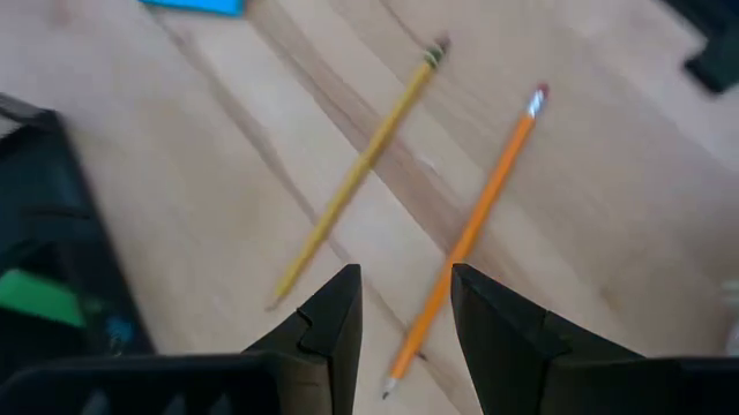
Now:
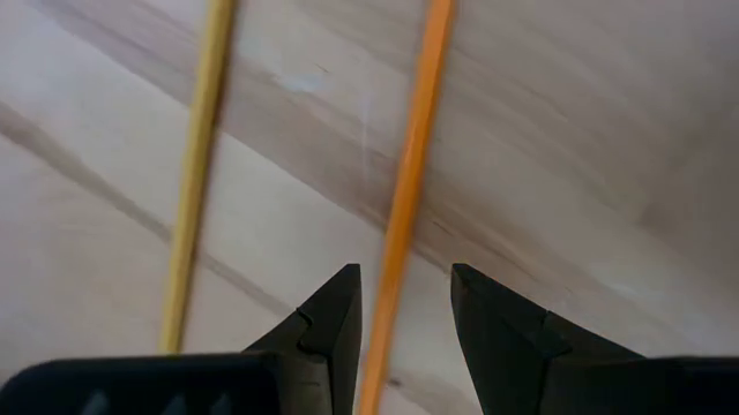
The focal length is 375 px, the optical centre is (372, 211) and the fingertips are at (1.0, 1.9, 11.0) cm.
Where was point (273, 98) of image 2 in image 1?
[411, 164]
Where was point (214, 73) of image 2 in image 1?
[382, 139]
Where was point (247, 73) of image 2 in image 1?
[401, 146]
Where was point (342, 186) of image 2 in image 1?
[432, 223]
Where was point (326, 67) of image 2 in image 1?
[444, 156]
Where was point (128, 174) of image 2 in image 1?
[306, 177]
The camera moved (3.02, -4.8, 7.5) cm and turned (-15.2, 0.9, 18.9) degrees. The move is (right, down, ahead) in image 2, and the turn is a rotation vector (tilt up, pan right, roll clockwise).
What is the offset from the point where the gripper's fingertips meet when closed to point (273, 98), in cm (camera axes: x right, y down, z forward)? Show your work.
Match in image 1: (411, 164)
Lens distortion: small
With the camera's turn undone = (411, 164) rotated by (15.2, -0.9, -18.9) degrees = (372, 49)
Parallax in x = 372 - 273 = 99 px
Pixels from centre = 372 - 372 = 0 px
Depth = (focal length * move right - pixels from centre * move ahead) / parallax = (375 * 3.02 - 0 * 7.5) / 99 = (1132.5 - 0) / 99 = 1132.5 / 99 = 11.4 cm
Right of the camera = (x - centre x) * depth / focal length = (273 - 372) * 11.4 / 375 = -3.0 cm
Down from the camera = (y - centre y) * depth / focal length = (98 - 211) * 11.4 / 375 = -3.4 cm
Offset = (right, down, depth) - fingertips = (-3.0, -3.4, 11.4) - (1.0, 1.9, 11.0) = (-4.0, -5.3, 0.4) cm
Between the fingers? no
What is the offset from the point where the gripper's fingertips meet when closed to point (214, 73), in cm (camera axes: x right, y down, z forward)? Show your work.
Match in image 1: (382, 139)
Lens distortion: small
With the camera's turn undone = (382, 139) rotated by (15.2, -0.9, -18.9) degrees = (333, 31)
Parallax in x = 333 - 214 = 119 px
Pixels from centre = 333 - 372 = -39 px
Depth = (focal length * move right - pixels from centre * move ahead) / parallax = (375 * 3.02 - (-39) * 7.5) / 119 = (1132.5 - (-292.5)) / 119 = 1425 / 119 = 12.0 cm
Right of the camera = (x - centre x) * depth / focal length = (214 - 372) * 12.0 / 375 = -5.1 cm
Down from the camera = (y - centre y) * depth / focal length = (73 - 211) * 12.0 / 375 = -4.4 cm
Offset = (right, down, depth) - fingertips = (-5.1, -4.4, 12.0) - (1.0, 1.9, 11.0) = (-6.1, -6.3, 1.0) cm
Between the fingers? no
